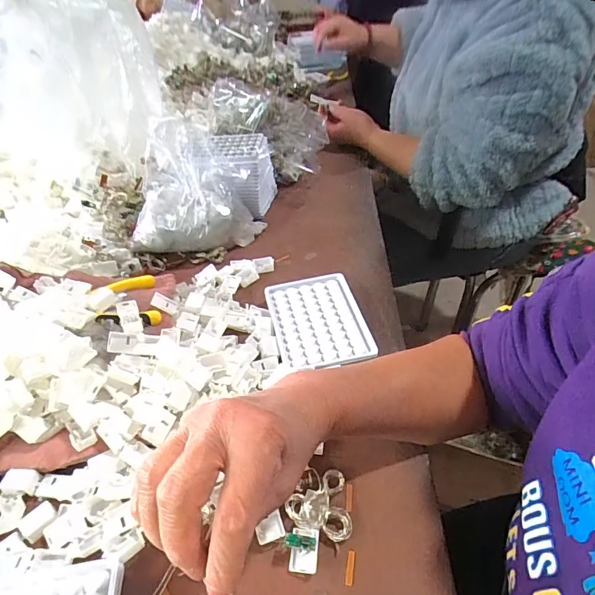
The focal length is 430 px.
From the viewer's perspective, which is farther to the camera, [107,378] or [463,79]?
[463,79]

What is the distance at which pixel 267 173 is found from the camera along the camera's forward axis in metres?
0.651

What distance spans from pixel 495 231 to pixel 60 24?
2.608ft

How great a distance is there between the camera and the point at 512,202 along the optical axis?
0.845 metres

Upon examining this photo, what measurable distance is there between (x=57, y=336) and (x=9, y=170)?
0.488 m

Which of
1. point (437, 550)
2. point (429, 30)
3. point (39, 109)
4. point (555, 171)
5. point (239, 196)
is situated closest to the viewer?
point (437, 550)

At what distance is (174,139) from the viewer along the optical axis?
1.756 ft

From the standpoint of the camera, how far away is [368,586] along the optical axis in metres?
0.272

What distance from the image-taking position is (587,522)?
22.1 cm

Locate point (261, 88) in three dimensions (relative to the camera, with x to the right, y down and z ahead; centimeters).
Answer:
(-8.0, -46.9, 99.5)

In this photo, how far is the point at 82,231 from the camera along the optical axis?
1.985 feet

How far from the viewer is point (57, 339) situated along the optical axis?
375 mm

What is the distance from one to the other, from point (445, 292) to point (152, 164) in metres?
1.202

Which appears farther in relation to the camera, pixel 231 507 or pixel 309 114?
pixel 309 114

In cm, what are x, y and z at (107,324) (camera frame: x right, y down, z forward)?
(-18.8, 2.7, 42.0)

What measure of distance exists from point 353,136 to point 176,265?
16.93 inches

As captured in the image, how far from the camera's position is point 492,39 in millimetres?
675

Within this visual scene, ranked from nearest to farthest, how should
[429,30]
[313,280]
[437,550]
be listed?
[437,550], [313,280], [429,30]

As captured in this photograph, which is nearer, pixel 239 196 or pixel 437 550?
pixel 437 550

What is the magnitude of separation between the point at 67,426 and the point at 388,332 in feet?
1.046

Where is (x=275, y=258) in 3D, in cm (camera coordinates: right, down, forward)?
(-3.0, -5.0, 57.3)

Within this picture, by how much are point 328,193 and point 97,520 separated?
556 mm

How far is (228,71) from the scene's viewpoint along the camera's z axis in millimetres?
1005
